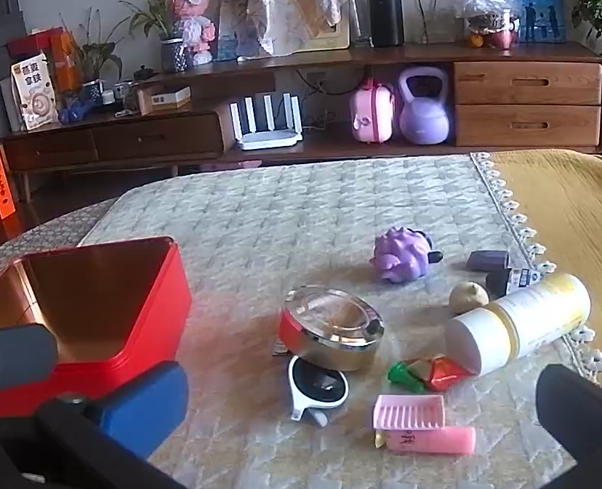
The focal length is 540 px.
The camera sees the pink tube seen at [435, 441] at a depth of 0.29 metres.
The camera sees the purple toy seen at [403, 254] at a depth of 0.45 metres.
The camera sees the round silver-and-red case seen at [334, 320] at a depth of 0.38 metres.
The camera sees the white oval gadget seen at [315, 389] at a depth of 0.35 metres.
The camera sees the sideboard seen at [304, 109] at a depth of 2.13 metres.
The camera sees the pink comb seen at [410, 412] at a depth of 0.31 metres.
